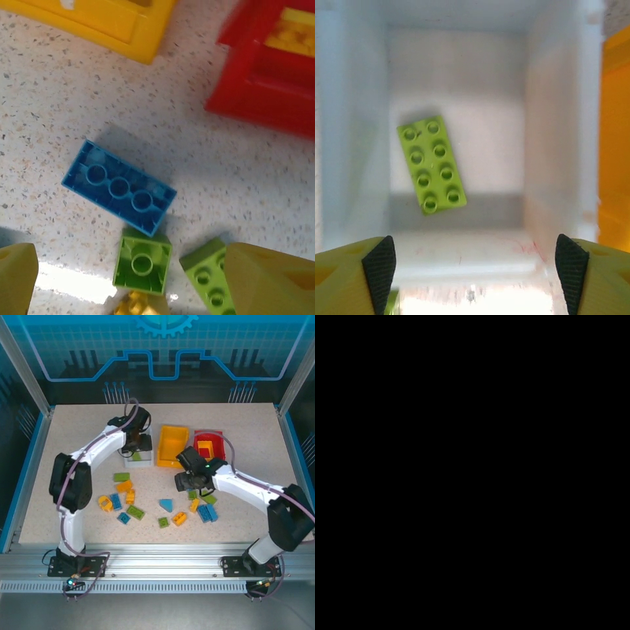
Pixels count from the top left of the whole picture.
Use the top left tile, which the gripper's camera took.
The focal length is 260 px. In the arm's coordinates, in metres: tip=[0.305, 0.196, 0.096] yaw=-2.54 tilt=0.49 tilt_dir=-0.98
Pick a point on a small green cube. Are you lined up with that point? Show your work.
Small green cube: at (141, 265)
Going straight down, the gripper lands at: (129, 220)
Error right in the image ≈ 0.008 m
Error up in the image ≈ -0.030 m
Image right, in the arm's axes = (cos(yaw), sin(yaw)) = (cos(-2.54), sin(-2.54)) = (-0.824, -0.566)
Image up, in the arm's axes = (-sin(yaw), cos(yaw)) = (0.566, -0.824)
Move = error right × image right + error up × image up = 0.008 × (-0.824, -0.566) + (-0.030) × (0.566, -0.824) = (-0.024, 0.020) m
Goal = tip + move = (0.305, 0.196) + (-0.024, 0.020) = (0.281, 0.216) m
Length of the move = √((-0.024)² + 0.020²) = 0.031 m
Lined up (within 0.02 m)? 0.031 ≥ 0.02, so no
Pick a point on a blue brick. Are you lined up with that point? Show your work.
Blue brick: at (119, 195)
Going straight down, the gripper lands at: (129, 220)
Error right in the image ≈ -0.006 m
Error up in the image ≈ 0.015 m
Image right, in the arm's axes = (cos(yaw), sin(yaw)) = (cos(-2.54), sin(-2.54)) = (-0.824, -0.566)
Image up, in the arm's axes = (-sin(yaw), cos(yaw)) = (0.566, -0.824)
Move = error right × image right + error up × image up = -0.006 × (-0.824, -0.566) + 0.015 × (0.566, -0.824) = (0.013, -0.009) m
Goal = tip + move = (0.305, 0.196) + (0.013, -0.009) = (0.318, 0.187) m
Length of the move = √(0.013² + (-0.009)²) = 0.016 m
Lined up (within 0.02 m)? 0.016 < 0.02, so yes
